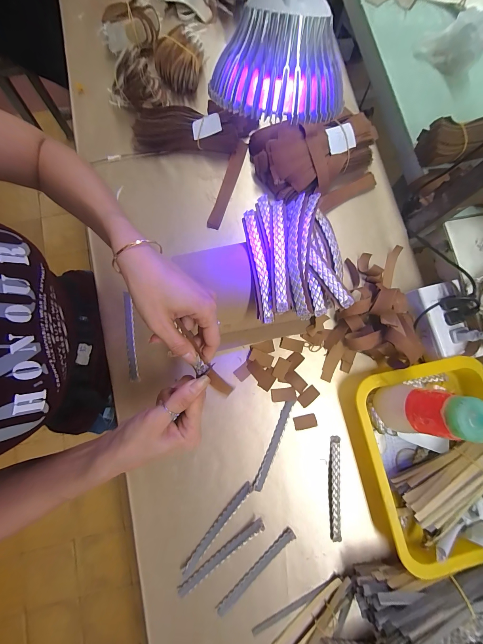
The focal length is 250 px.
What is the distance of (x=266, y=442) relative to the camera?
0.372 m

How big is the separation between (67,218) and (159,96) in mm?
933

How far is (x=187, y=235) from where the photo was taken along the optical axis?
0.424 m

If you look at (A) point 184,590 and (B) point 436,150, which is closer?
(A) point 184,590

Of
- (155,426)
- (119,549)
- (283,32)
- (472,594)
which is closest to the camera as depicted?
(283,32)

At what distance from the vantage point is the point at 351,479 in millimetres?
366

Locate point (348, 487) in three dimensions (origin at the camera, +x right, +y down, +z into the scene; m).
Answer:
(0.156, 0.240, 0.365)

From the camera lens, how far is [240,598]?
0.340 m

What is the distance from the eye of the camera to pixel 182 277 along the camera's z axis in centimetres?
24.3

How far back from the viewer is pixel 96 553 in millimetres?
976

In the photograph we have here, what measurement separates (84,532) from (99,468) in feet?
3.666

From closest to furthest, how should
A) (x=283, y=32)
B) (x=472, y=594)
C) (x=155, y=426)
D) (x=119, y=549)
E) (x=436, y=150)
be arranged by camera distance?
(x=283, y=32) → (x=155, y=426) → (x=472, y=594) → (x=436, y=150) → (x=119, y=549)

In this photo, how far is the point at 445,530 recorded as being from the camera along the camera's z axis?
0.313 metres

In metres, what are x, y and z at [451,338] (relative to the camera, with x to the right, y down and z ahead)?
(0.309, 0.024, 0.370)

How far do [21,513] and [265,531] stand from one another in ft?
0.971

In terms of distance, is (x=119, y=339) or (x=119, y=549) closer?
(x=119, y=339)

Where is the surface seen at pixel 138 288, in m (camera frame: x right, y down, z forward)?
(-0.092, -0.030, 0.226)

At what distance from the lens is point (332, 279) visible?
27.3cm

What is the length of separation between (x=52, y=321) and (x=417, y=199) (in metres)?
0.565

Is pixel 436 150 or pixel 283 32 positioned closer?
pixel 283 32

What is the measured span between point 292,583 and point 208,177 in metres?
0.627

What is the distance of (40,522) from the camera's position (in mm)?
1001

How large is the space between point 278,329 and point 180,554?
1.122 ft
